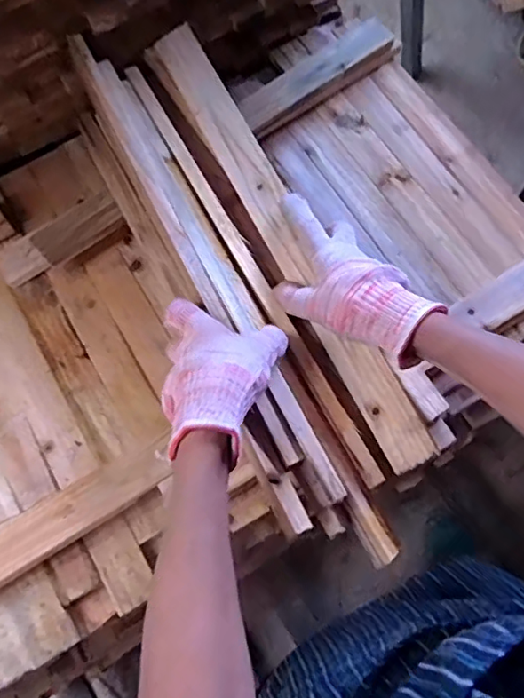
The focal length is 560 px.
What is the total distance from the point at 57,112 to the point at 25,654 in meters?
0.564

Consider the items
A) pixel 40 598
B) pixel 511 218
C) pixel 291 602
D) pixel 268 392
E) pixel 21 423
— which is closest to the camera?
pixel 268 392

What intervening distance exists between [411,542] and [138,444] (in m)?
0.906

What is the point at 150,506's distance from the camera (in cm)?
54.3

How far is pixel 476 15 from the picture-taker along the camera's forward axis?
5.569 ft

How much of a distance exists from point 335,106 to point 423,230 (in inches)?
7.46

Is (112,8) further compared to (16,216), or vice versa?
(16,216)

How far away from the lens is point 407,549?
1257mm

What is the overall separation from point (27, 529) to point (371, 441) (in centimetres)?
31.0

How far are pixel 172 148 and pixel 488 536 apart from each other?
1.052m

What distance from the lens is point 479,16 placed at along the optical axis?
170.1 cm

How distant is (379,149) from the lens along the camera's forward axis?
2.150 ft

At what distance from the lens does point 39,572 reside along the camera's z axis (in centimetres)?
51.1

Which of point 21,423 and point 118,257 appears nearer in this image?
point 21,423

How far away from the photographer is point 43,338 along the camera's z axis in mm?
593

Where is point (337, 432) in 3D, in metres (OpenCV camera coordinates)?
(0.065, 0.071, 0.473)

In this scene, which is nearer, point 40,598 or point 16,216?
point 40,598

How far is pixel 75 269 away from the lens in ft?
2.040

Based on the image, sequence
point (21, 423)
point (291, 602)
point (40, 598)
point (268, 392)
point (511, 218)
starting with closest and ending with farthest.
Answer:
1. point (268, 392)
2. point (40, 598)
3. point (21, 423)
4. point (511, 218)
5. point (291, 602)

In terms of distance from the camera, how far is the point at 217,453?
38.5 centimetres

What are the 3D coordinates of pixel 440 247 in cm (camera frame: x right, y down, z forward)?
(19.9, -11.3, 62.1)

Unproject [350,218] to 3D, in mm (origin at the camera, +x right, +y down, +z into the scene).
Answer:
(100, -148, 629)

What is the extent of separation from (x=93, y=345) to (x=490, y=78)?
1.620 m
